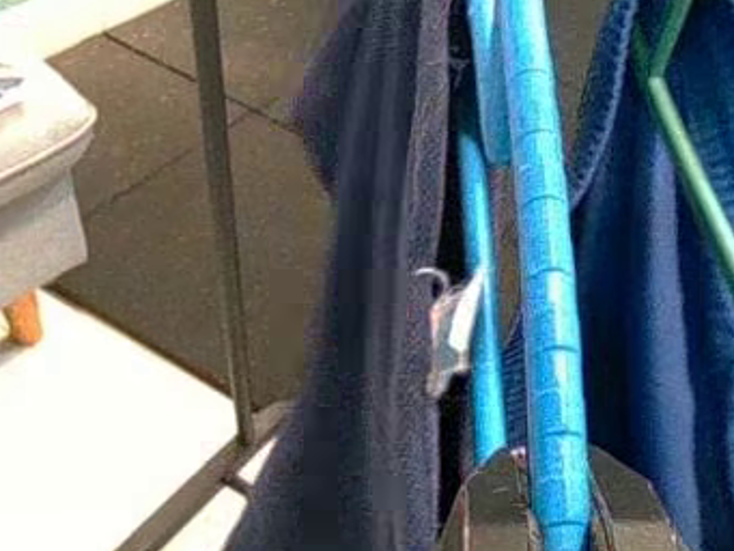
What's the range from the camera to point [145, 388]? 107.3 cm
Tell me the distance between point [44, 377] and point [476, 270]. 101.7 cm
In this picture, how far from the camera is point [35, 515]? 94.6 cm
How far into the scene is point [26, 526], counting from the camera? 93.6 cm
Estimate the camera's range to point [476, 270]. 14.6 cm
How far is point [205, 85] from me, looking through this camera? 64.8 cm
Give the 3D distance separating point [145, 388] and point [205, 85]. 52.6 cm
